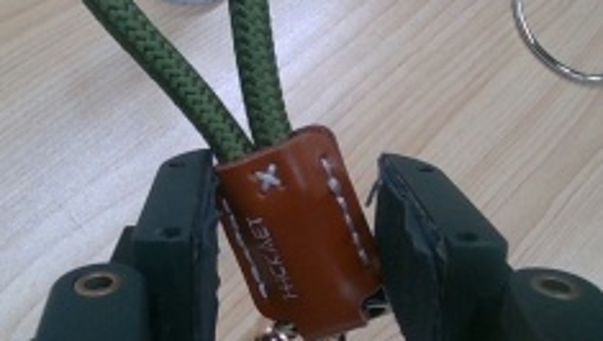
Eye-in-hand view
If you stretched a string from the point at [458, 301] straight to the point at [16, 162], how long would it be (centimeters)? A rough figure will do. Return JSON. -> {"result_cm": 21}
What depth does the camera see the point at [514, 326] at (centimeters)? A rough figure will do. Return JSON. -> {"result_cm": 7}
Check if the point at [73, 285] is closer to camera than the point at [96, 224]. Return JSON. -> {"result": true}
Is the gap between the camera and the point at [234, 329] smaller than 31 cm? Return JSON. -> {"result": true}
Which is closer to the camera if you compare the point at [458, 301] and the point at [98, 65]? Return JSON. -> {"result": "point at [458, 301]"}
